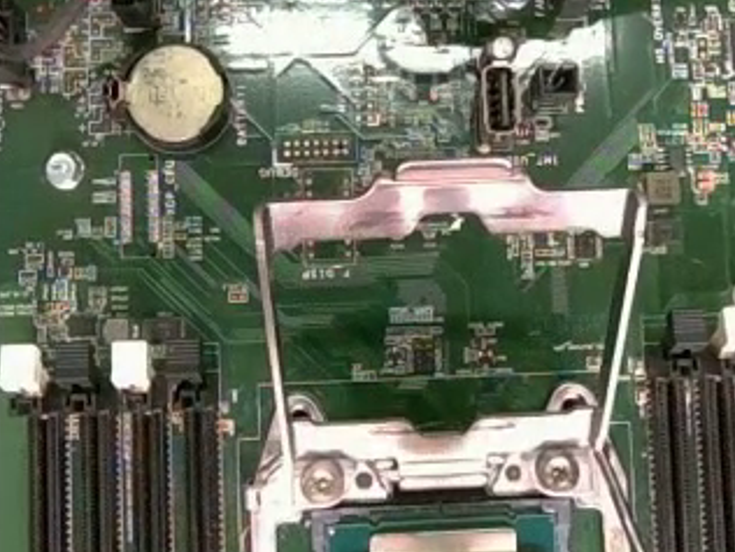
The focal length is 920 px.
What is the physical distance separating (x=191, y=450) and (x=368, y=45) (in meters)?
0.091

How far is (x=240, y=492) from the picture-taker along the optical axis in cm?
18.5

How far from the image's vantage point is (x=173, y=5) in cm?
19.4

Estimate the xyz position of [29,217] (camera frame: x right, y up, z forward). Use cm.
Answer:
(-6.9, 1.2, 19.1)

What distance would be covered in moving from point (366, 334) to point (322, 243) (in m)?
0.021

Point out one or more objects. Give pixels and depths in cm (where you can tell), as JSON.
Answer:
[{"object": "coin battery", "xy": [177, 98], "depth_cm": 18.7}, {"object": "cpu cover", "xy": [440, 192]}]

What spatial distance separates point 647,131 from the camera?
192mm

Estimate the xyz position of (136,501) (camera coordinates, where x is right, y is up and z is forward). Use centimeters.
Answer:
(-4.6, -4.5, 18.4)

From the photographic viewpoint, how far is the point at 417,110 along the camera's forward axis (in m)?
0.192

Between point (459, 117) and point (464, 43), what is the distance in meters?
0.016

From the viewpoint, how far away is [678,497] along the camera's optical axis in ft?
0.602

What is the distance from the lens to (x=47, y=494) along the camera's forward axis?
18.4cm

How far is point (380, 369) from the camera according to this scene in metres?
0.188

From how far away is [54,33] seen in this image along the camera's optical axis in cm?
17.9

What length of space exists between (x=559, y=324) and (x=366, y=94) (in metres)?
0.062
